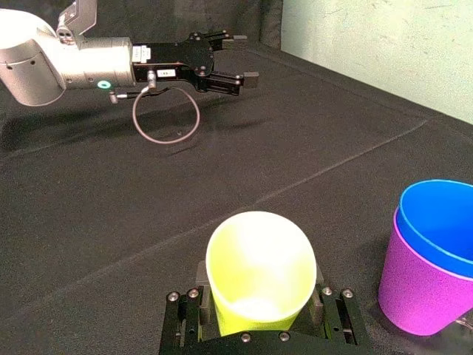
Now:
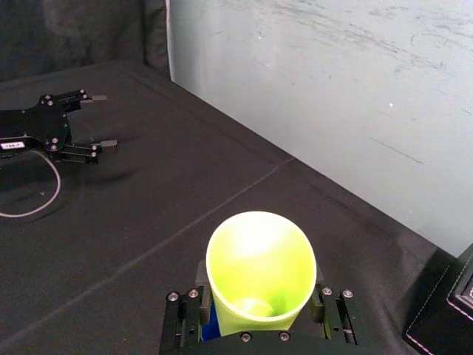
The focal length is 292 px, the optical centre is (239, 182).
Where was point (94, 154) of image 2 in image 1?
[237, 83]
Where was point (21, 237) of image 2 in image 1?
[163, 166]
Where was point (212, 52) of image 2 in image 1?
[325, 34]
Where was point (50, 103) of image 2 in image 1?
[198, 38]
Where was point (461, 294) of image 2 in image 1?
out of view
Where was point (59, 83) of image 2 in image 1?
hidden
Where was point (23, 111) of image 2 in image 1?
[176, 44]
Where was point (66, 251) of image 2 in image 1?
[203, 180]
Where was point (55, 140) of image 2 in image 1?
[203, 68]
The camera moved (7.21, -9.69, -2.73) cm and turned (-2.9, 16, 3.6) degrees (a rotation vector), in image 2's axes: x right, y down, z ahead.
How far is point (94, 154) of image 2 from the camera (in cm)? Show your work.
Match in image 1: (237, 83)
Lens distortion: small
With the camera's turn undone = (237, 83) rotated by (2.9, -16, -3.6) degrees = (145, 64)
Shift in y = 64 - 154 = -90 px
Pixels from centre = 64 - 182 = -118 px
Depth = (focal length * move down - pixels from centre * move ahead) / shift = (292 * (-9.69) - (-118) * (-2.73)) / (-90) = (-2829.48 - 322.14) / (-90) = -3151.62 / (-90) = 35.0 cm
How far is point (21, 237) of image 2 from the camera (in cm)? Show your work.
Match in image 1: (163, 166)
Lens distortion: small
With the camera's turn undone = (163, 166) rotated by (2.9, -16, -3.6) degrees = (64, 156)
Shift in y = 156 - 237 = -81 px
Pixels from centre = 156 - 182 = -26 px
Depth = (focal length * move down - pixels from centre * move ahead) / shift = (292 * (-9.69) - (-26) * (-2.73)) / (-81) = (-2829.48 - 70.98) / (-81) = -2900.46 / (-81) = 35.8 cm
